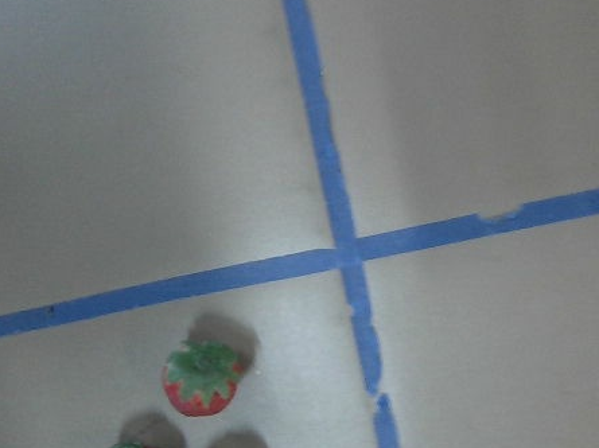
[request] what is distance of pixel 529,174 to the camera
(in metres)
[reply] 0.240 m or so.
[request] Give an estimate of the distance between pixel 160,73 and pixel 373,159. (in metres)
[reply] Best guess: 0.094 m.
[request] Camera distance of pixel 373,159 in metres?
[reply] Looks like 0.252 m.
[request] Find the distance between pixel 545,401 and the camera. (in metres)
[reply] Roughly 0.251 m.
